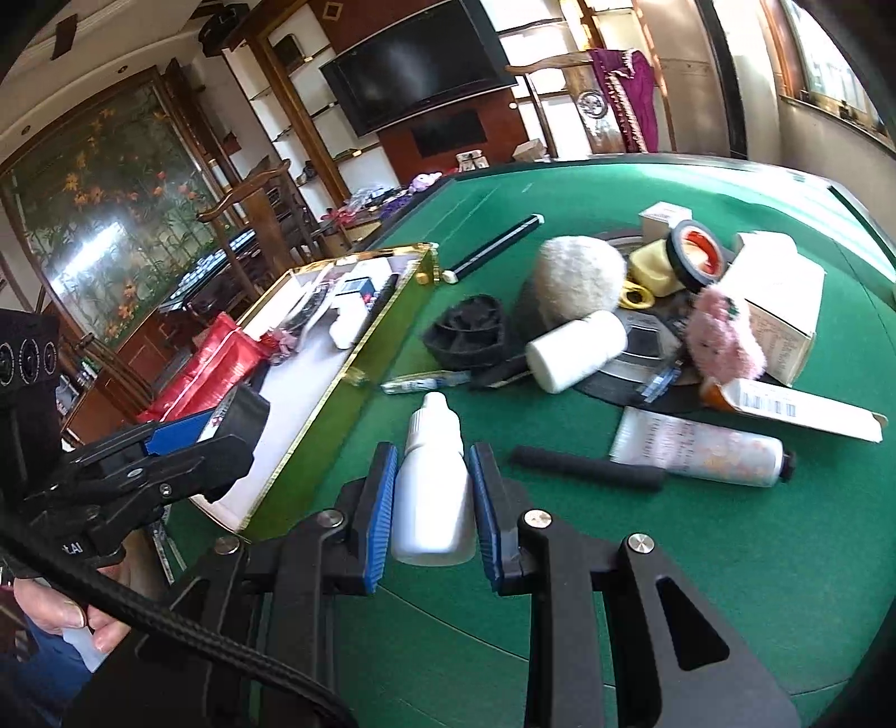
The horizontal direction the white bottle located at (434,529) must move in the image to reach the white fluffy ball located at (580,274) is right.
The position of the white bottle located at (434,529), relative to the marker located at (493,248) in the camera's left/right, up/down and forward/back directions, is 0.066 metres to the left, 0.172 metres down and 0.262 metres back.
Pushing the white fluffy ball located at (580,274) to the marker located at (493,248) moves it, in depth from the camera, farther
Sliding the white bottle located at (434,529) over to the white fluffy ball located at (580,274) would move it in the image in this vertical direction: up.
